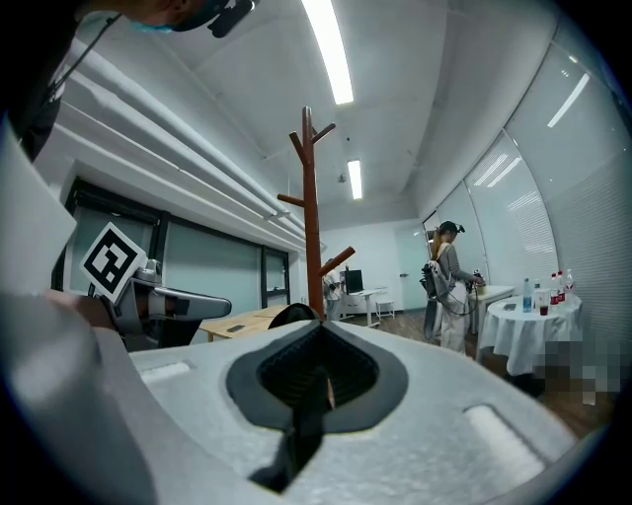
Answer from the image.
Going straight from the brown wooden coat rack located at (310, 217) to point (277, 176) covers 2970 mm.
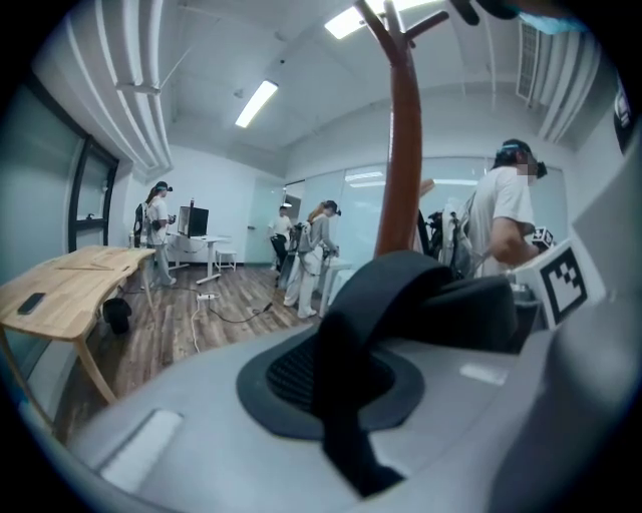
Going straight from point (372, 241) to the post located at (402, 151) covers 2318 mm.
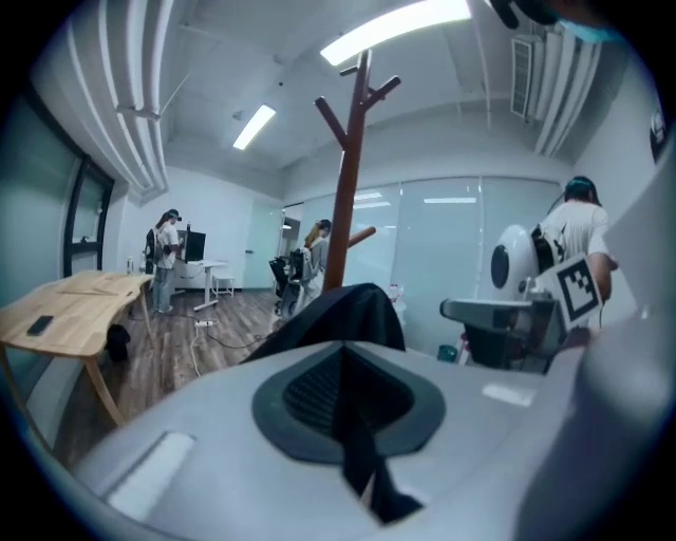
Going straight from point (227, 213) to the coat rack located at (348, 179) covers 4068 mm.
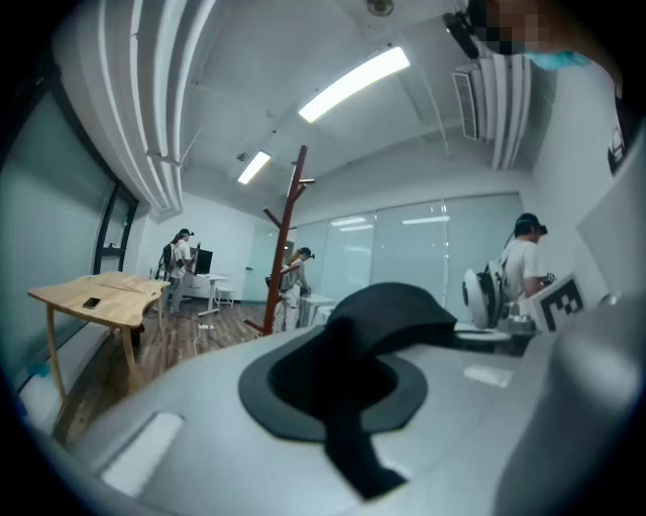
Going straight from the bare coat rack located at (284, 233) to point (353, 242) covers 2436 mm.
